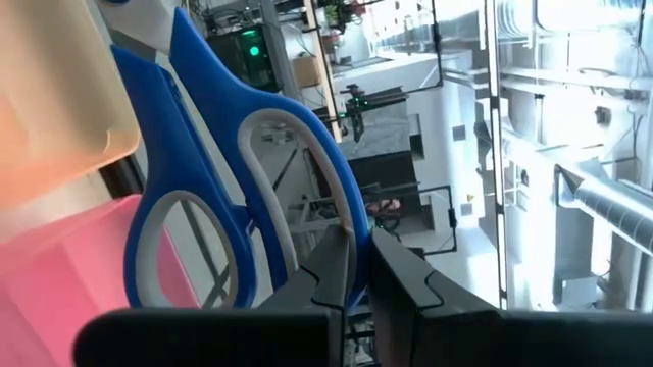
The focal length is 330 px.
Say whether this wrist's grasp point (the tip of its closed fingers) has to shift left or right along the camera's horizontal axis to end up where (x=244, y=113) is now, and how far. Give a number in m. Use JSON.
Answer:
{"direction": "left", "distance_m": 0.033}

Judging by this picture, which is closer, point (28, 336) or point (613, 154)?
point (28, 336)

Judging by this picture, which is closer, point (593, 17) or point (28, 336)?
point (28, 336)

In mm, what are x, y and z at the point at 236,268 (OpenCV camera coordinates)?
(-26, 24, 93)

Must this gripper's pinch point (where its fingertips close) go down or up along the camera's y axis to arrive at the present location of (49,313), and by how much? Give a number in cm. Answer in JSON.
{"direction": "down", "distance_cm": 5.8}

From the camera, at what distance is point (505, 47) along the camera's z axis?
151.97 inches

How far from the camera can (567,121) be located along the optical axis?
3.43 meters

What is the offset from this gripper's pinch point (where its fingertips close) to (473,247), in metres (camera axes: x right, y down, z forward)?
(1.933, 0.806, 4.240)

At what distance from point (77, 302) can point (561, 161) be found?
4.08 metres

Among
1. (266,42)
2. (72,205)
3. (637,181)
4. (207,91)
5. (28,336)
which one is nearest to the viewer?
(207,91)

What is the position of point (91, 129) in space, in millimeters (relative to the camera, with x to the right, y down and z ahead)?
(-139, -32, 193)

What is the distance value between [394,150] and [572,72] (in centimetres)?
184.4

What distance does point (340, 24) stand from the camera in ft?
10.26

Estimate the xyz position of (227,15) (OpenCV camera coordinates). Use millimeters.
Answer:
(-802, -1358, 2633)

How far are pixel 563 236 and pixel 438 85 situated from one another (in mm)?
2215

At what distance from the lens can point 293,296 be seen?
0.06 m

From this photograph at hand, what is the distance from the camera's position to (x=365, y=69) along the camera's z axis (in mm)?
3849

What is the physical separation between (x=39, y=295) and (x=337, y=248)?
20.6cm

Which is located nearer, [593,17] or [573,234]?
[593,17]

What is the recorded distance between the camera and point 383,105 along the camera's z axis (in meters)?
3.47

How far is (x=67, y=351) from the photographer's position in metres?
0.20

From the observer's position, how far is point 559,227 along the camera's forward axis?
3556 mm

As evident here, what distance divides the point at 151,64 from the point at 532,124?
4.61 metres

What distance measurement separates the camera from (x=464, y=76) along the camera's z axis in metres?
4.02

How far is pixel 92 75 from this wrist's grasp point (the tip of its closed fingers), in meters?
0.18

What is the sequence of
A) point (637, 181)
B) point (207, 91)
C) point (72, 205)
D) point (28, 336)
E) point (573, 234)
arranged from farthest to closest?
point (573, 234), point (637, 181), point (72, 205), point (28, 336), point (207, 91)

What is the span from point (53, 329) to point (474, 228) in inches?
185.48
